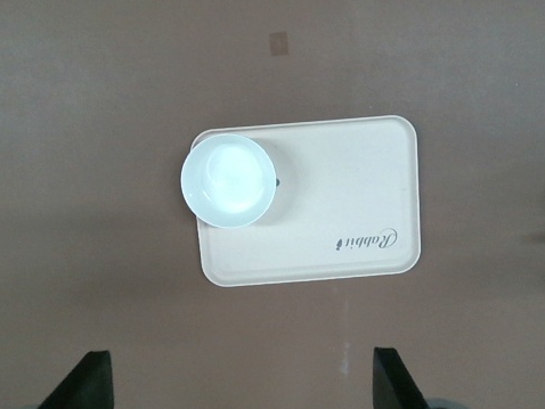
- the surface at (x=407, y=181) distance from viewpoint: 61 cm
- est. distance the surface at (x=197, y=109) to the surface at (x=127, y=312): 31 cm
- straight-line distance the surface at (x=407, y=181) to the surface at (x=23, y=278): 56 cm
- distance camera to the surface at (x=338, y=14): 57 cm
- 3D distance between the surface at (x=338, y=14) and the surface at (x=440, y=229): 33 cm
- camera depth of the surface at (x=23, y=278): 63 cm
